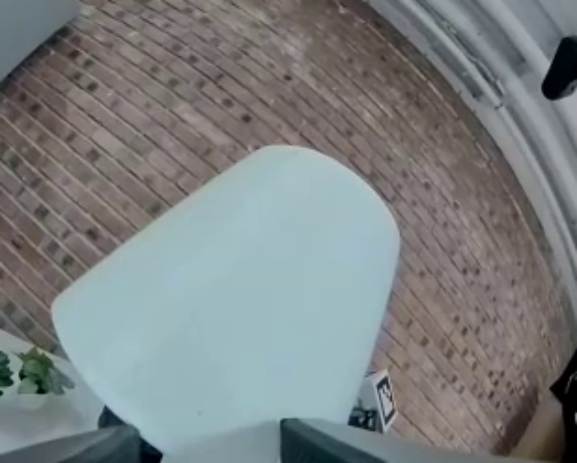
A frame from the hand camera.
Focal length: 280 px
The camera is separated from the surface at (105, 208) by 71.9 cm.
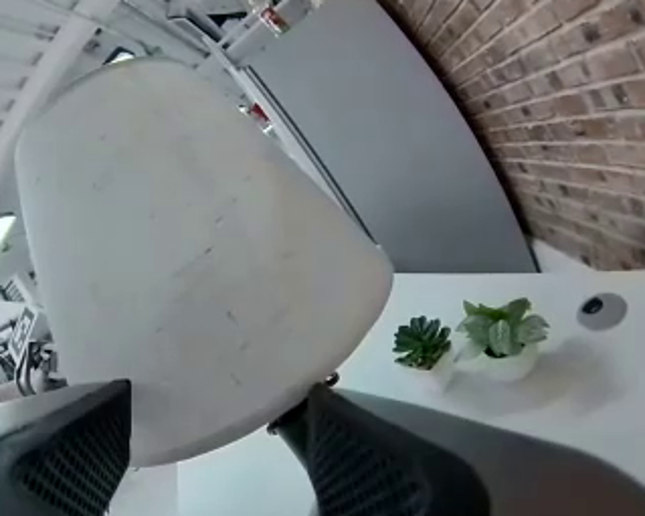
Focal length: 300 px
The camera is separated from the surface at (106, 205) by 9.0 cm.
